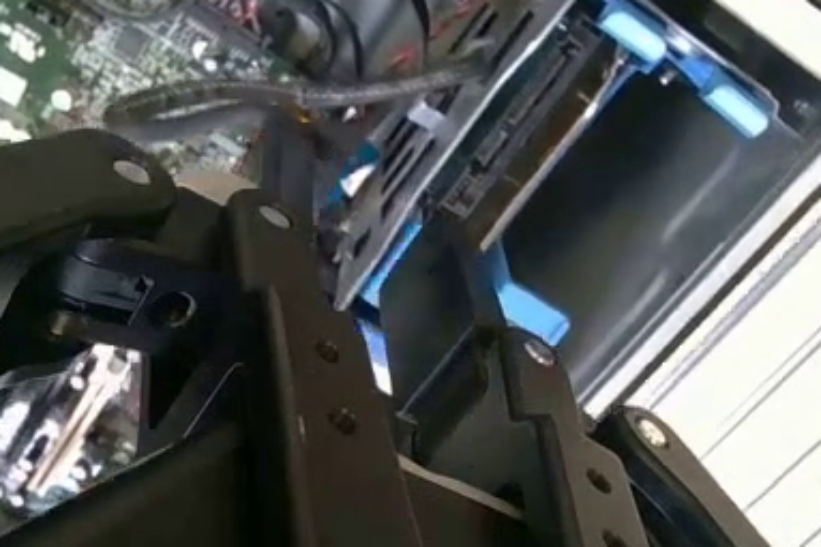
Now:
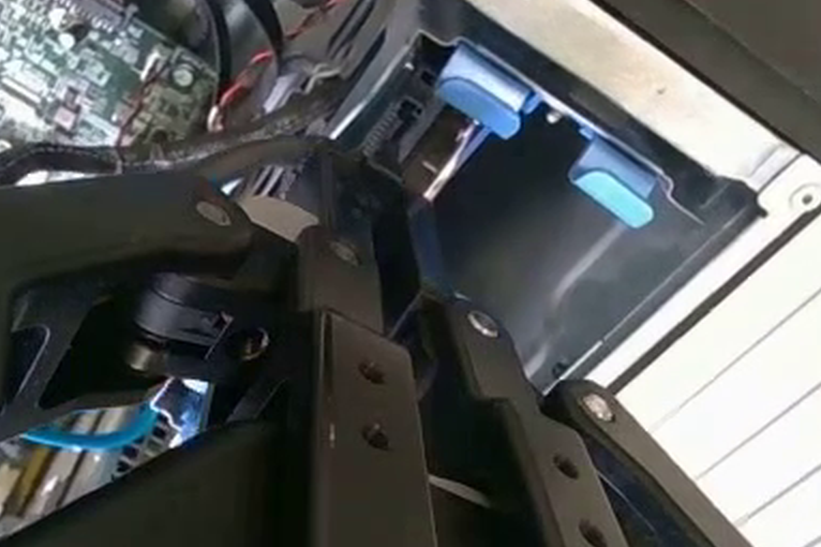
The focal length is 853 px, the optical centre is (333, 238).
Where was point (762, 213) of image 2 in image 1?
out of view
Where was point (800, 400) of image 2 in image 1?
out of view
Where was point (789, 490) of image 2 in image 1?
out of view
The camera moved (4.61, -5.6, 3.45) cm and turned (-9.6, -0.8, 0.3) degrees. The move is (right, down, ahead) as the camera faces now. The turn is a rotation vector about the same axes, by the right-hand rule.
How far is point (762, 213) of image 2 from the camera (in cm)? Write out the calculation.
Same point in image 1: out of view, so can't triangulate
Depth ≈ 14.7 cm
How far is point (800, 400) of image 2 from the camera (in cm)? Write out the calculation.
Same point in image 1: out of view, so can't triangulate
Depth ≈ 36.5 cm
